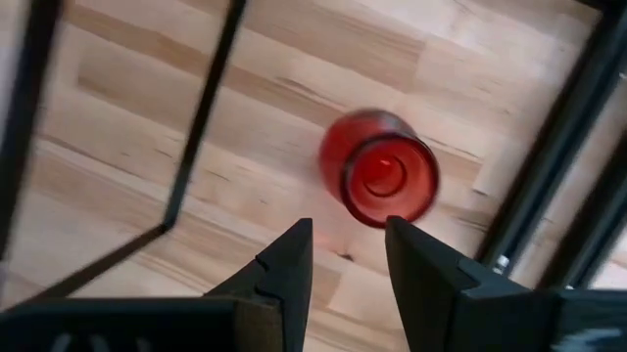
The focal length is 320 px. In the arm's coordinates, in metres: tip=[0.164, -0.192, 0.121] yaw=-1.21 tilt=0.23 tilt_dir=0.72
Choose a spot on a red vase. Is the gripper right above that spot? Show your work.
Red vase: at (377, 162)
Spot straight below the gripper: (350, 208)
Offset right in the picture: about 0.012 m
Offset up in the picture: about 0.020 m
Picture right, in the arm's axes = (cos(yaw), sin(yaw)) = (cos(-1.21), sin(-1.21)) = (0.353, -0.936)
Picture up, in the arm's axes = (-sin(yaw), cos(yaw)) = (0.936, 0.353)
Move = offset right * picture right + offset up * picture up = 0.012 * (0.353, -0.936) + 0.020 * (0.936, 0.353) = (0.023, -0.004) m
New position = tip + move = (0.164, -0.192) + (0.023, -0.004) = (0.187, -0.196) m
Distance to move = sqrt(0.023^2 + (-0.004)^2) = 0.023 m
Lined up (within 0.02 m)? 0.023 >= 0.02, so no
